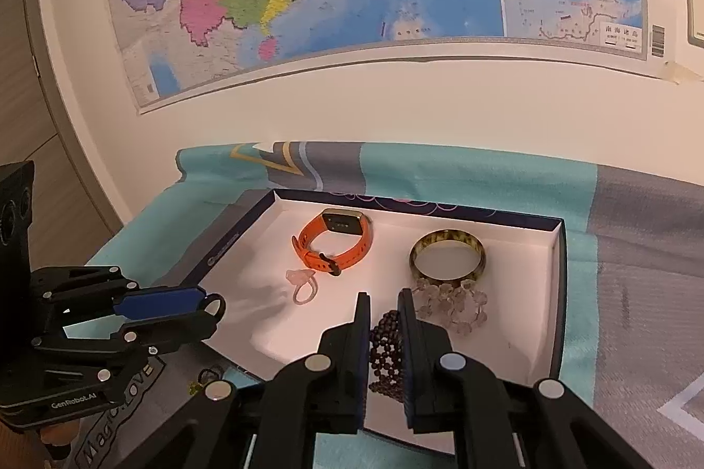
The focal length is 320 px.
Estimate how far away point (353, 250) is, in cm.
26.4
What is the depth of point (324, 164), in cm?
39.1
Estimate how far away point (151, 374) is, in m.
0.207
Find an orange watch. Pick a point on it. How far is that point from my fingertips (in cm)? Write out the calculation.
Where the fingertips would meet: pixel (384, 310), depth ≈ 12.9 cm
Orange watch: pixel (340, 221), depth ≈ 29.7 cm
Ahead = object depth - fingertip depth = 29.7 - 12.9 = 16.8 cm
Right of the fingertips ≈ -3.9 cm
Down from the fingertips ≈ -3.8 cm
Total distance = sqrt(ahead^2 + right^2 + down^2) = sqrt(16.8^2 + (-3.9)^2 + (-3.8)^2) = 17.7 cm
